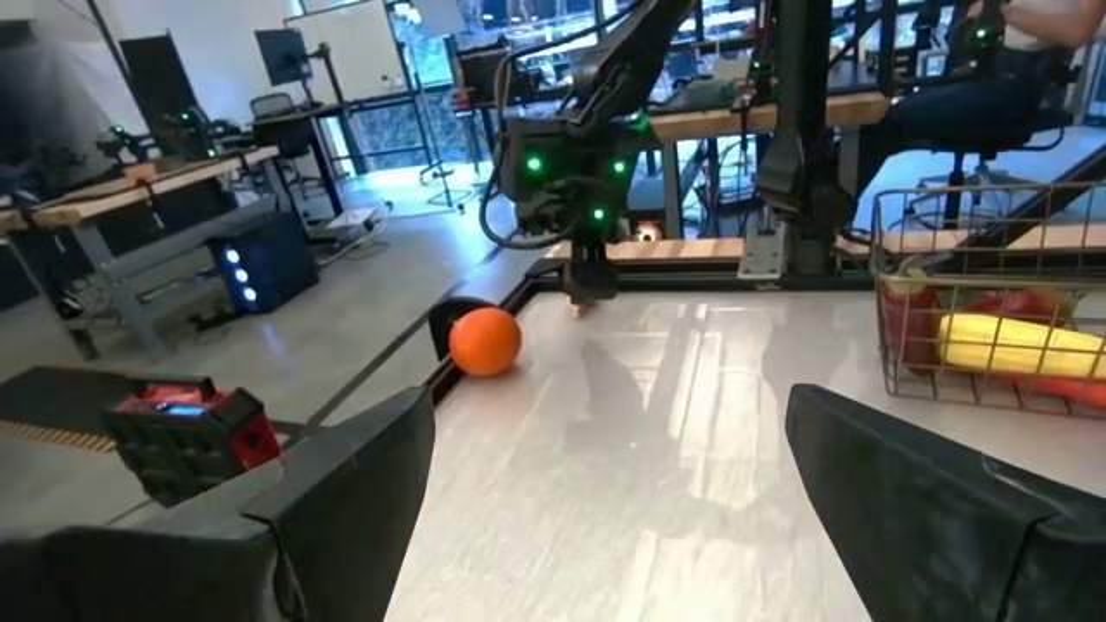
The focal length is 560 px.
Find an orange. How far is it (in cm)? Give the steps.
Position in the image: (486, 334)
Opposite edges: (450, 342), (521, 342)
Size in the image = 521 - 450 = 71 px
Real size ≈ 7.4 cm
Distance from the camera = focal length * real size / size in the image = 560 * 7.4 / 71 = 58.4 cm
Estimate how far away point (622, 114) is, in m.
0.508
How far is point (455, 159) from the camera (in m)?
4.813
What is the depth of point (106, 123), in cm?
340.3
